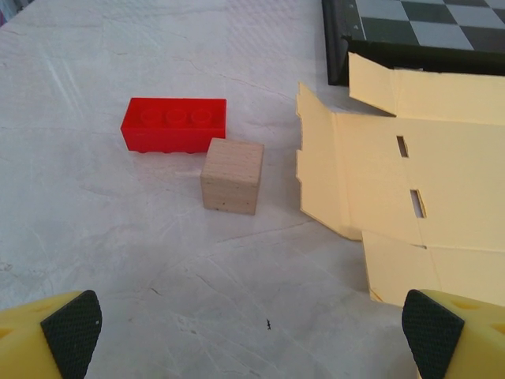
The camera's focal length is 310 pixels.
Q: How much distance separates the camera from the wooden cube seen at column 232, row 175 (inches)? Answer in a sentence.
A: Measured from the camera, the wooden cube seen at column 232, row 175 is 6.3 in away.
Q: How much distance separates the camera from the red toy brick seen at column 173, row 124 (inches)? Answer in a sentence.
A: Measured from the camera, the red toy brick seen at column 173, row 124 is 7.5 in away.
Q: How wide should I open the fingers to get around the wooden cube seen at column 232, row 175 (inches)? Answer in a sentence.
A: Measured across, the wooden cube seen at column 232, row 175 comes to 1.2 in.
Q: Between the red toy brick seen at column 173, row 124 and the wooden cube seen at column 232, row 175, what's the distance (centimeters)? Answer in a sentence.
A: distance from the red toy brick seen at column 173, row 124 to the wooden cube seen at column 232, row 175 is roughly 5.8 cm
